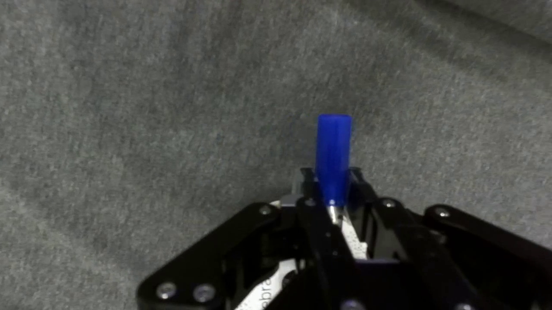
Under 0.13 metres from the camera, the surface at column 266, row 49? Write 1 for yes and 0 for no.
0
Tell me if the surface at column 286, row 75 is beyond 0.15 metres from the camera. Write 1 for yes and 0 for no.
1
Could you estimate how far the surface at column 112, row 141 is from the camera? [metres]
I'd say 0.188 metres.
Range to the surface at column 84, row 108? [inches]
Depth: 7.2 inches.
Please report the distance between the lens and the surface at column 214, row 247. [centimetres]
Looks like 9.8 centimetres.
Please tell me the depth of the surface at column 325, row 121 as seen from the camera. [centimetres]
I'd estimate 16.1 centimetres.
